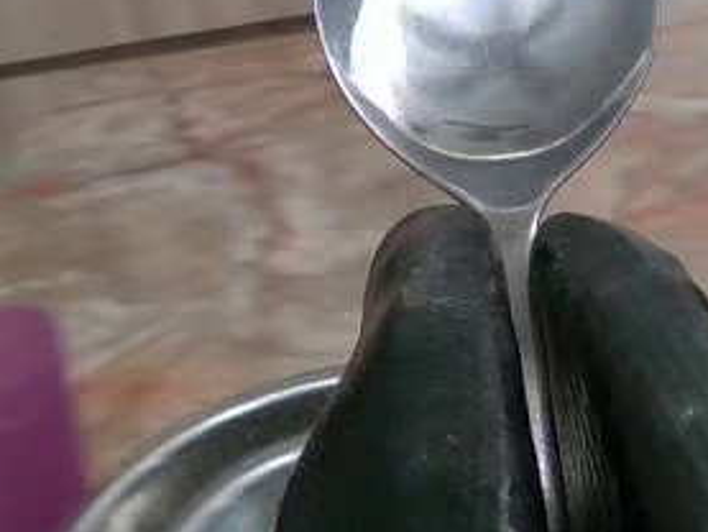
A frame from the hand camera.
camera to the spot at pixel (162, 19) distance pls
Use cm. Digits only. 115.3
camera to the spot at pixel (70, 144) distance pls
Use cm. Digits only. 84.5
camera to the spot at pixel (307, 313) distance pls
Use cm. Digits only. 49.3
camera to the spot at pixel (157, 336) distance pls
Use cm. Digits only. 50.3
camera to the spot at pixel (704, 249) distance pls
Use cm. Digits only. 46.6
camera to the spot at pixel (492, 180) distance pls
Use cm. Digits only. 11.3
